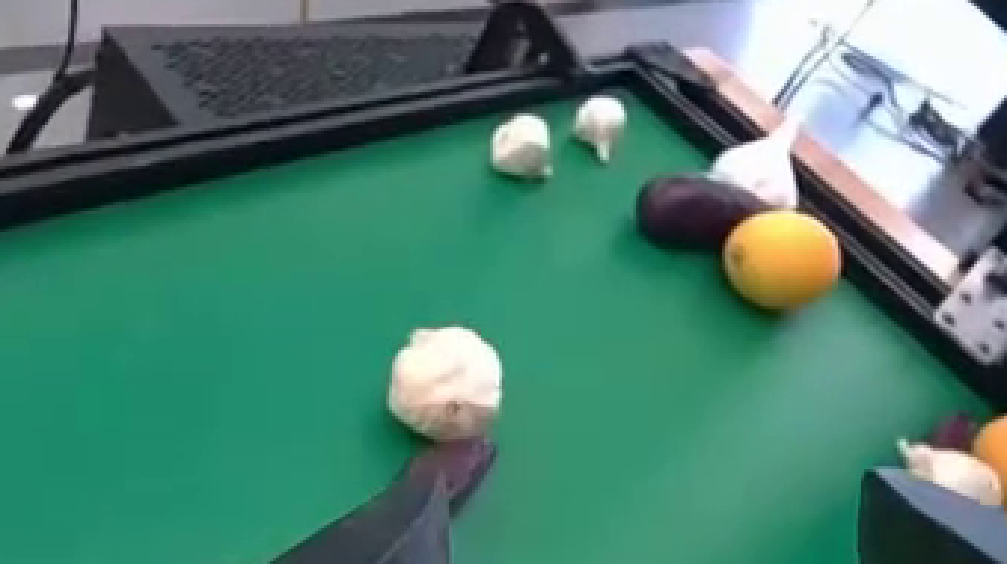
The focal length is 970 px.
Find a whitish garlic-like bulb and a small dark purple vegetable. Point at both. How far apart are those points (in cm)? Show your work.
Whitish garlic-like bulb: pixel (444, 384), depth: about 37.5 cm
Small dark purple vegetable: pixel (693, 206), depth: about 58.6 cm
Gap in the image plane: about 16.3 cm
Depth gap = 58.6 - 37.5 = 21.1 cm
Straight-line distance = sqrt(gap in the image plane^2 + depth gap^2) = sqrt(16.3^2 + 21.1^2) = 26.7 cm
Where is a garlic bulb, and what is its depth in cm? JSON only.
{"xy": [524, 138], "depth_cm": 55.1}
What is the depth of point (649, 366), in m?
0.498
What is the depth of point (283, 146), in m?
0.471
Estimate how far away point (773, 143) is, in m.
0.655
